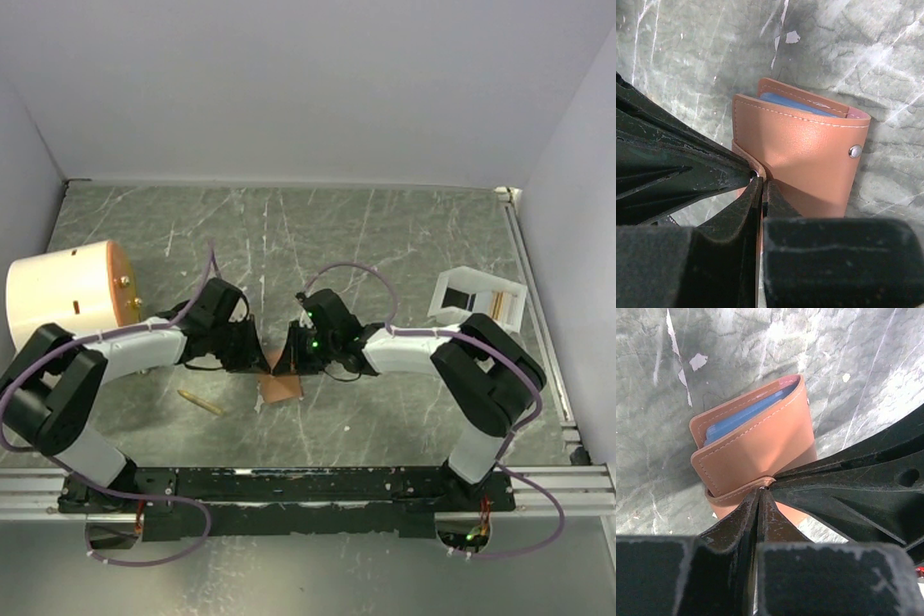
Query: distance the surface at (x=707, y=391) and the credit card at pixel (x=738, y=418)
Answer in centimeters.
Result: 2 centimeters
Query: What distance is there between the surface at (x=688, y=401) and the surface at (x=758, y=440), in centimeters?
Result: 4 centimeters
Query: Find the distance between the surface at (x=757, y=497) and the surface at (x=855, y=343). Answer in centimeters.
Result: 13 centimeters
